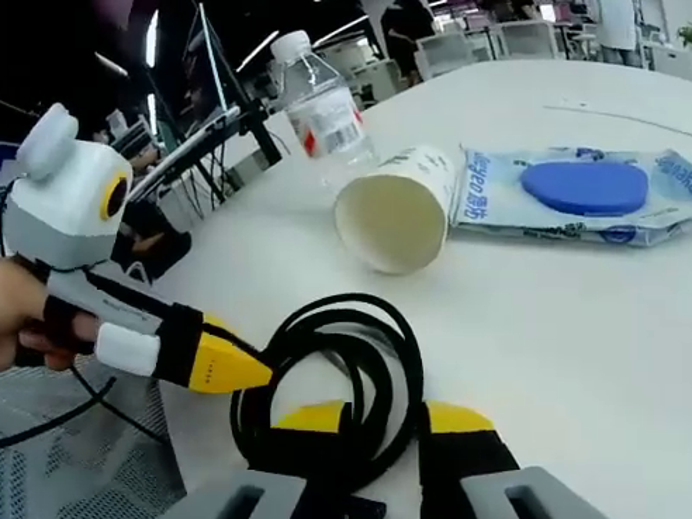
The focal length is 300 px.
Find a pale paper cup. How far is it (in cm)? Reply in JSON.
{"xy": [393, 210], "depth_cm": 16.6}
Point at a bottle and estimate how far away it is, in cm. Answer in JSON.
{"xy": [315, 97], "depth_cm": 20.1}
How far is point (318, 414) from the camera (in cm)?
9.1
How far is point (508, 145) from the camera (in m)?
0.274
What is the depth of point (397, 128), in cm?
43.7
